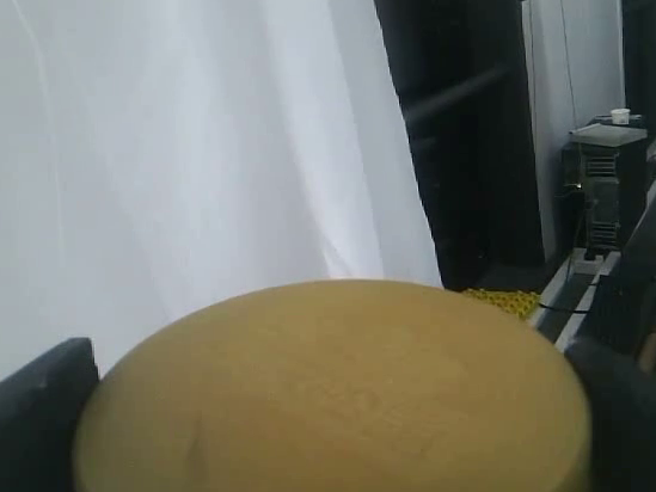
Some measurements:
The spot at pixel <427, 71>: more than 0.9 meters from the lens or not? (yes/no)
Yes
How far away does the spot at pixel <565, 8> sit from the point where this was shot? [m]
2.280 meters
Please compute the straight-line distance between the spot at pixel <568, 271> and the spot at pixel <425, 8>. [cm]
111.7 centimeters
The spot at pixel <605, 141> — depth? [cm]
220.0 centimeters
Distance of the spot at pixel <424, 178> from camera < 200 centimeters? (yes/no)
No
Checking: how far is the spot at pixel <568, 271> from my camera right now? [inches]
88.2 inches
